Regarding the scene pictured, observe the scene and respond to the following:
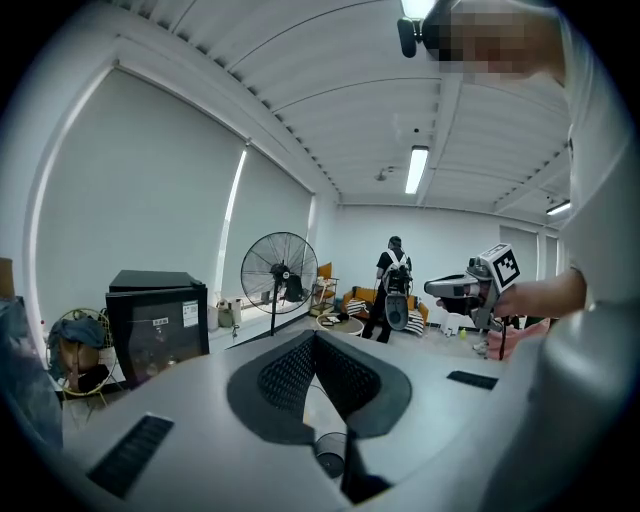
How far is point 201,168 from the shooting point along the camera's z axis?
1.145m

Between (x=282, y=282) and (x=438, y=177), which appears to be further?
(x=438, y=177)

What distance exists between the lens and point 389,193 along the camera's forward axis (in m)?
3.201

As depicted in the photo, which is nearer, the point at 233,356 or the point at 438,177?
the point at 233,356

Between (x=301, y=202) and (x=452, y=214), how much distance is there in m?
3.427

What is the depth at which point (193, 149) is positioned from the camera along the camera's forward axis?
1.015 metres

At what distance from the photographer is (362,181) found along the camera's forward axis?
114.74 inches

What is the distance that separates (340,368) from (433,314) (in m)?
3.836

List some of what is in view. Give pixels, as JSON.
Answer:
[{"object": "bin", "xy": [330, 457]}]

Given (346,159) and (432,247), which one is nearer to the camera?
(346,159)

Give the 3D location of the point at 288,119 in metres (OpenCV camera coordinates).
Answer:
(-0.355, -1.748, 1.538)

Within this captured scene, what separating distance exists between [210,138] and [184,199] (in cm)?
70.4

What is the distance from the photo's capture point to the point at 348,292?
3.453 meters

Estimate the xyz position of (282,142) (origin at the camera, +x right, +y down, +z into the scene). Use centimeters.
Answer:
(-45.6, -153.2, 174.6)

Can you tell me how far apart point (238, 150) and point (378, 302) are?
8.919ft

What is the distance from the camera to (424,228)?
2.976 metres

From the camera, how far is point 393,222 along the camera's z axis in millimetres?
3276

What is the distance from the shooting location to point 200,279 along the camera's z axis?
1320 mm
